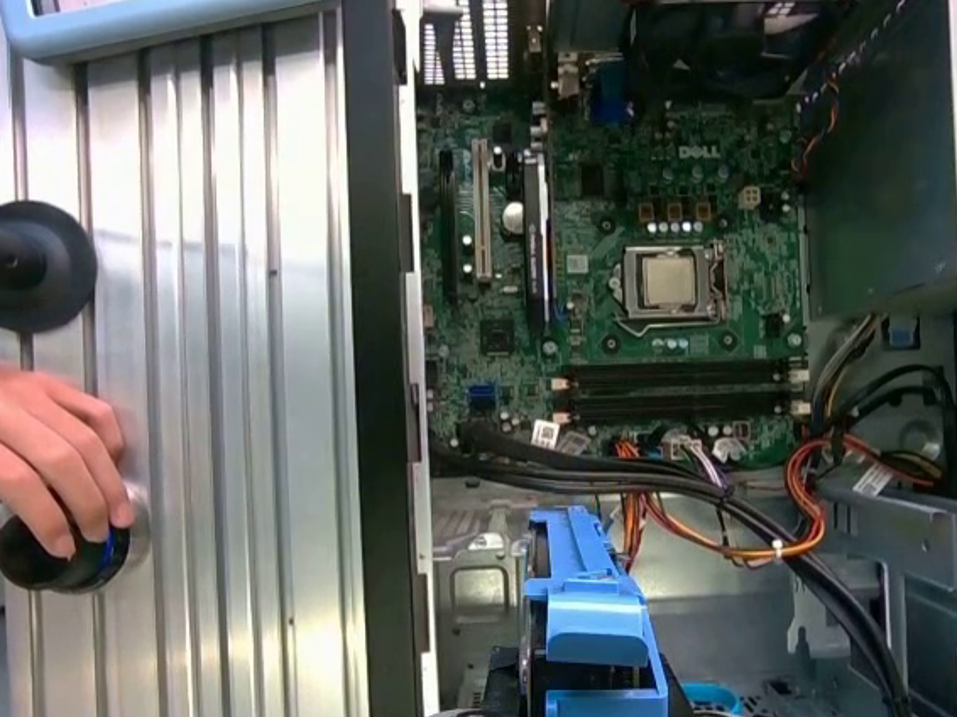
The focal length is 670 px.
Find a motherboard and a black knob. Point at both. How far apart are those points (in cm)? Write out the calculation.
Motherboard: pixel (614, 291), depth ≈ 41.9 cm
Black knob: pixel (46, 252), depth ≈ 41.3 cm
Gap across the image ≈ 35.6 cm
Depth gap = 41.9 - 41.3 = 0.6 cm
Total distance = √(gap across the image² + depth gap²) = √(35.6² + 0.6²) = 35.6 cm
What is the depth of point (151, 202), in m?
0.43
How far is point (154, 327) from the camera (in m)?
0.43
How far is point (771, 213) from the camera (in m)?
0.43
